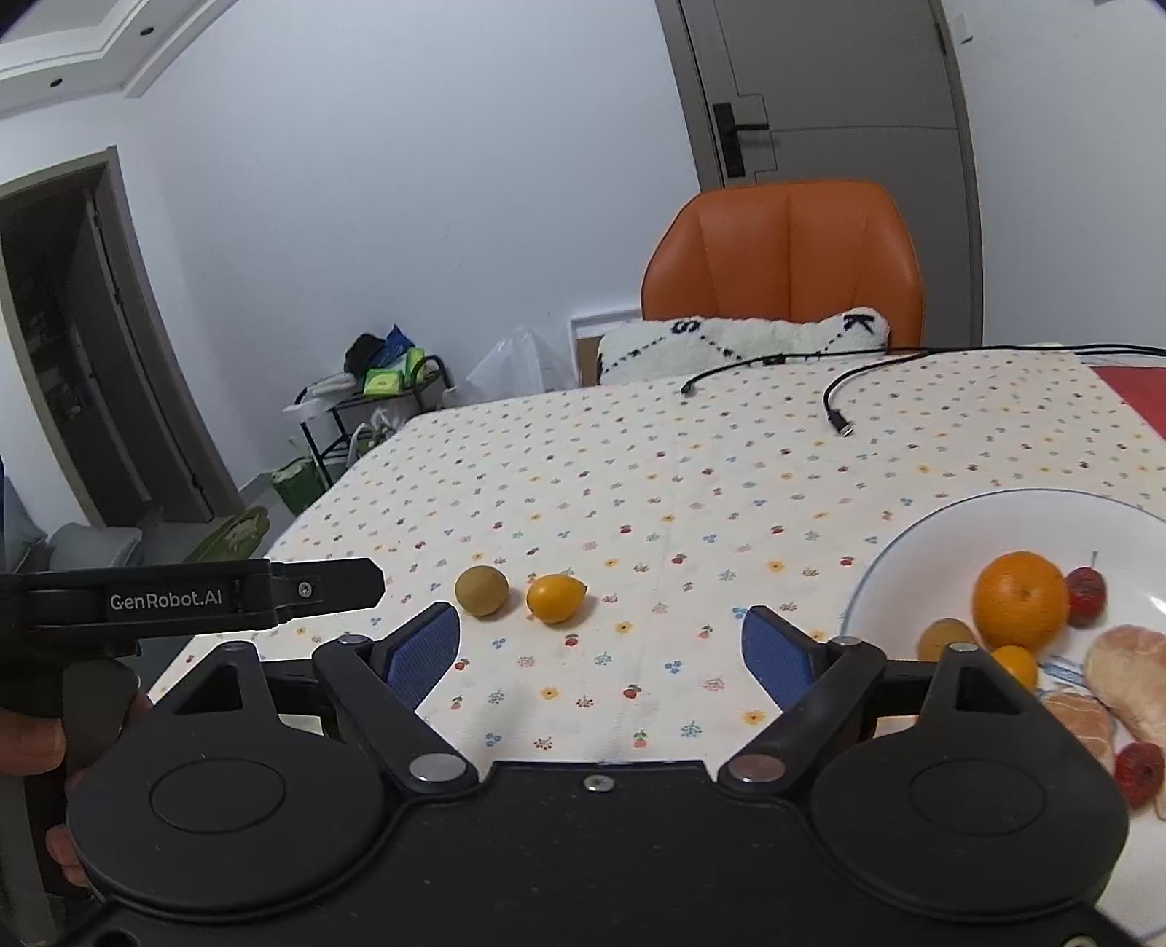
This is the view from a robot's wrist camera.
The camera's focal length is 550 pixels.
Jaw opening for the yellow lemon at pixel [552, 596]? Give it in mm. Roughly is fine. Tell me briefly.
Somewhere near 26 millimetres.
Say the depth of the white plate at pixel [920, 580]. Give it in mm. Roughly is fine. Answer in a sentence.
The camera is 191 millimetres from the white plate at pixel [920, 580].
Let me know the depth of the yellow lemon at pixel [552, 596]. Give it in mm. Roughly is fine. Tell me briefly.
Depth: 258 millimetres.
